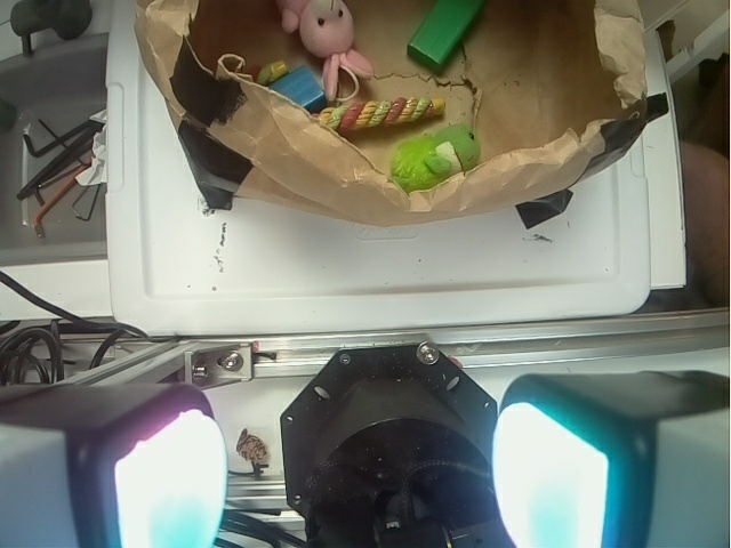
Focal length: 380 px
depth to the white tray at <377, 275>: 0.27 m.
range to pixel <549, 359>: 0.28 m.
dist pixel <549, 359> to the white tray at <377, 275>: 0.15 m.
